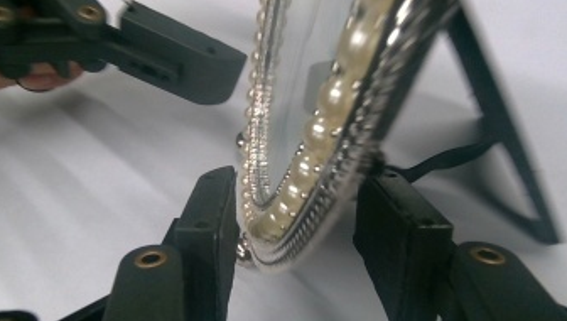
Of the spot at <534, 36> and the spot at <554, 254>, the lower depth value goes to the spot at <554, 254>.
The spot at <431, 163> is at a depth of 0.160 m.
The spot at <356, 264> appears at a camera distance of 0.137 m.
The depth of the spot at <216, 2> is 0.267 m.
Between the spot at <421, 136> and the spot at <544, 233>, the one closer to the camera is the spot at <544, 233>.
